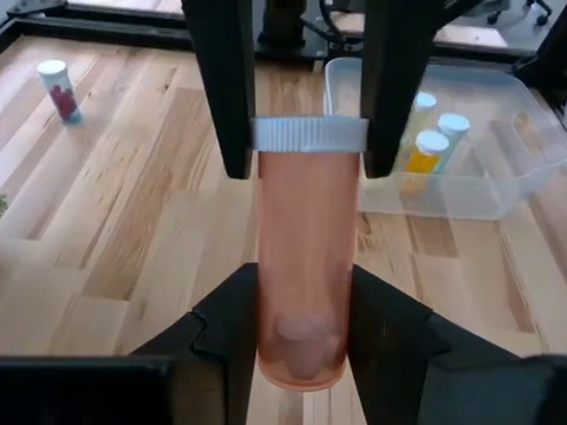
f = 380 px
Looking through the camera, the surface at column 535, row 342 is about twenty-nine centimetres away.
A string stretched from the pale pill seen at column 295, row 331 to the surface at column 430, row 319 would measure three centimetres.
Looking at the surface at column 347, row 196 and the surface at column 308, row 84, the one further back is the surface at column 308, row 84.
The distance from the camera to the pale pill seen at column 295, row 331 is nine centimetres.
